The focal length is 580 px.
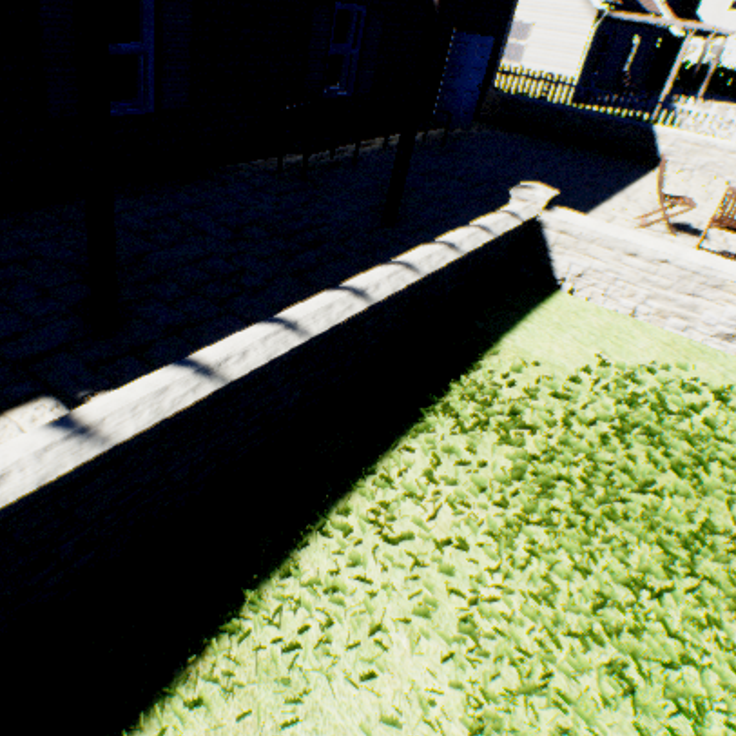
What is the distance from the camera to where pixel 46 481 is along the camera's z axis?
246 cm

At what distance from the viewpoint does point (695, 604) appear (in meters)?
3.96

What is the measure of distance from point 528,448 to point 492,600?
60.5 inches

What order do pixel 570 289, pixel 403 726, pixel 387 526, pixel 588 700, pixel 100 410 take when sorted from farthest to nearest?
1. pixel 570 289
2. pixel 387 526
3. pixel 588 700
4. pixel 403 726
5. pixel 100 410

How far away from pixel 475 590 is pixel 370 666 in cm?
80

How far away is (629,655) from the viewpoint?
3623mm

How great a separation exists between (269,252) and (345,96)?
6121 millimetres

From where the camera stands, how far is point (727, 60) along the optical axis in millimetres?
43243

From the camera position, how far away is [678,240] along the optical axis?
10.1 metres

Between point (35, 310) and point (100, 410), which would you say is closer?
point (100, 410)

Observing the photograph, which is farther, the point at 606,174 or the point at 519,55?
the point at 519,55

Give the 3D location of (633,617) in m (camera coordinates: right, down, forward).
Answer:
(1.53, 1.46, 3.80)

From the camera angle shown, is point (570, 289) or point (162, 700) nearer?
point (162, 700)

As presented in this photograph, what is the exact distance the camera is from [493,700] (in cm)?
324

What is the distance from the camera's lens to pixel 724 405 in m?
5.91

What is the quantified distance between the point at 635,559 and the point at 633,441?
1.16 metres

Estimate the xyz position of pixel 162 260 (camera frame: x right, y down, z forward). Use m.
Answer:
(-2.31, -1.21, 6.12)

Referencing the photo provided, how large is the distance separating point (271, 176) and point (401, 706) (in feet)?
26.6

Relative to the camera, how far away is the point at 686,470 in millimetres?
4928

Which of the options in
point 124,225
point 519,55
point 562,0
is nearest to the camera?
point 124,225

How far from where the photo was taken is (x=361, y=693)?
314 centimetres

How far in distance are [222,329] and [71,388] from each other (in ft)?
4.91

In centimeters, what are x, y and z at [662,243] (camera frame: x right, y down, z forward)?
(319, -141, 691)
